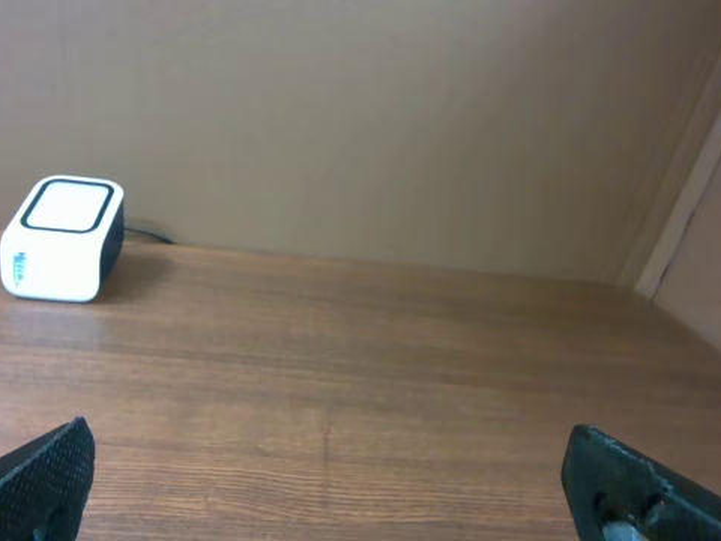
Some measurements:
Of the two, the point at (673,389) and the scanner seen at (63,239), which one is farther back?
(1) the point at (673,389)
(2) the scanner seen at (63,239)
(1) the point at (673,389)
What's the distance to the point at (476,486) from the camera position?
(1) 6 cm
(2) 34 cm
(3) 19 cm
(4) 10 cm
(2) 34 cm
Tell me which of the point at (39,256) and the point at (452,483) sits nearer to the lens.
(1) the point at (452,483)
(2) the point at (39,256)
(1) the point at (452,483)
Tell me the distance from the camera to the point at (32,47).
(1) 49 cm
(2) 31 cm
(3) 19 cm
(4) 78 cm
(1) 49 cm
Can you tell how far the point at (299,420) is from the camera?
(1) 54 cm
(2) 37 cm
(2) 37 cm
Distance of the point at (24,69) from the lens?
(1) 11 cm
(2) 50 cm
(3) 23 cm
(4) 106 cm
(2) 50 cm
